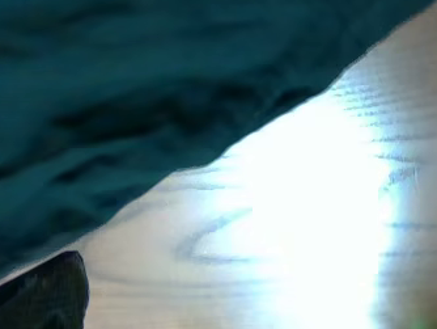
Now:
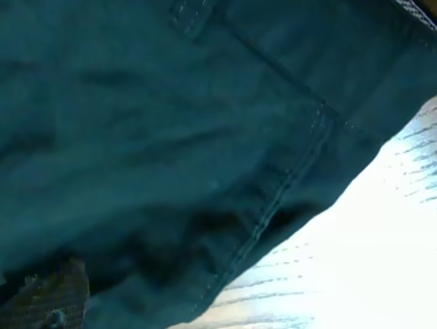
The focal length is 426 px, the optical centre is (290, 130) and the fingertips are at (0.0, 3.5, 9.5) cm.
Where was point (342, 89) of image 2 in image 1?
[351, 1]
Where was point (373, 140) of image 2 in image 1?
[363, 42]
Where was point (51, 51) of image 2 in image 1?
out of view
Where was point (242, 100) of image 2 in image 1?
[278, 0]
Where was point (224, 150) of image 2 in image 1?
[256, 37]
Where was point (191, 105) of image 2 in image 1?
out of view
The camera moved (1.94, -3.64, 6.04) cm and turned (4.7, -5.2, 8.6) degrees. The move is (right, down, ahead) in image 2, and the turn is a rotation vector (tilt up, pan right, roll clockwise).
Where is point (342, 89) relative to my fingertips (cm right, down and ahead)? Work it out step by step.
In image 1: (351, 1)
Lens distortion: small
Corrected for the turn = (351, 1) rotated by (-4.7, 5.2, -8.6) degrees = (372, 26)
Shift in y = 26 - 89 = -63 px
Pixels from centre = 26 - 130 = -104 px
Depth = (focal length * move down - pixels from centre * move ahead) / shift = (426 * (-3.64) - (-104) * 6.04) / (-63) = (-1550.64 - (-628.16)) / (-63) = -922.48 / (-63) = 14.6 cm
Right of the camera = (x - centre x) * depth / focal length = (342 - 290) * 14.6 / 426 = 1.8 cm
Down from the camera = (y - centre y) * depth / focal length = (89 - 130) * 14.6 / 426 = -1.4 cm
From the fingertips = (right, down, depth) - fingertips = (1.8, -1.4, 14.6) - (0.0, 3.5, 9.5) = (1.8, -4.9, 5.1) cm
If I closed now, would that point be between the fingertips? no
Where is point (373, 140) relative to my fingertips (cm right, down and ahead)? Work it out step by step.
In image 1: (363, 42)
Lens distortion: small
Corrected for the turn = (363, 42) rotated by (-4.7, 5.2, -8.6) degrees = (390, 64)
Shift in y = 64 - 140 = -76 px
Pixels from centre = 64 - 130 = -66 px
Depth = (focal length * move down - pixels from centre * move ahead) / shift = (426 * (-3.64) - (-66) * 6.04) / (-76) = (-1550.64 - (-398.64)) / (-76) = -1152 / (-76) = 15.2 cm
Right of the camera = (x - centre x) * depth / focal length = (373 - 290) * 15.2 / 426 = 3.0 cm
Down from the camera = (y - centre y) * depth / focal length = (140 - 130) * 15.2 / 426 = 0.4 cm
From the fingertips = (right, down, depth) - fingertips = (3.0, 0.4, 15.2) - (0.0, 3.5, 9.5) = (3.0, -3.1, 5.7) cm
If I closed now, would that point be between the fingertips? no
